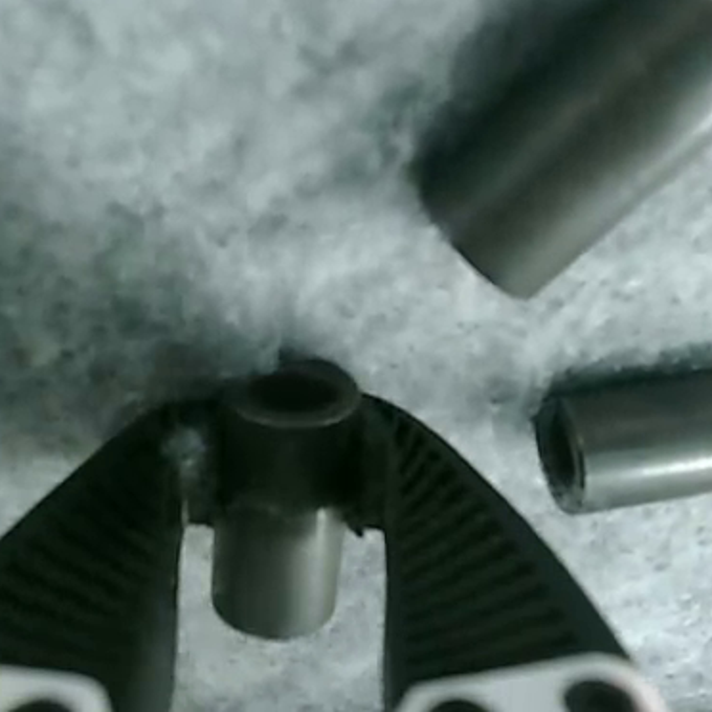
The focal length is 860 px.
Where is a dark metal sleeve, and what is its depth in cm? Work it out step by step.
Position in the image: (624, 443)
Endpoints: (662, 378), (681, 497)
Size in the image = √((681 - 662)² + (497 - 378)²) = 121 px
Physical size ≈ 1.7 cm
Depth = focal length · physical size / size in the image = 860 · 1.7 / 121 = 12.1 cm
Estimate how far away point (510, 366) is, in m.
0.12
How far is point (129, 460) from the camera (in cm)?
10.0
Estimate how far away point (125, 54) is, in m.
0.09
